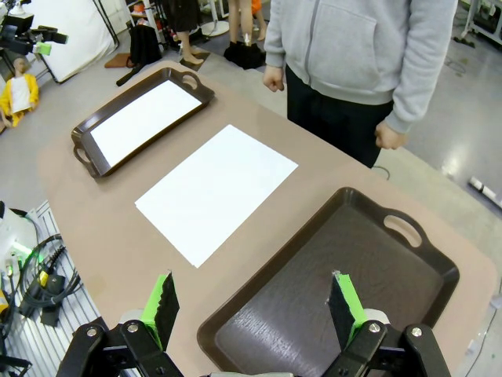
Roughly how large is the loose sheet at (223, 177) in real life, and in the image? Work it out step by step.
True size ≈ 29.5 cm
Endpoints: (164, 237), (259, 142)
Size in the image = √((259 − 164)² + (237 − 142)²) = 134 px
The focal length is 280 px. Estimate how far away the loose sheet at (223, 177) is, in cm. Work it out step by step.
Depth = focal length × true size / size in the image = 280 × 29.5 / 134 = 61.6 cm
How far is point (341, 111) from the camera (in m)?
0.72
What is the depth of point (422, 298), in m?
0.41
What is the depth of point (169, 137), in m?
0.69
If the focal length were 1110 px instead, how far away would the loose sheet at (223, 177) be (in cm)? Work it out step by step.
Depth = focal length × true size / size in the image = 1110 × 29.5 / 134 = 244.4 cm
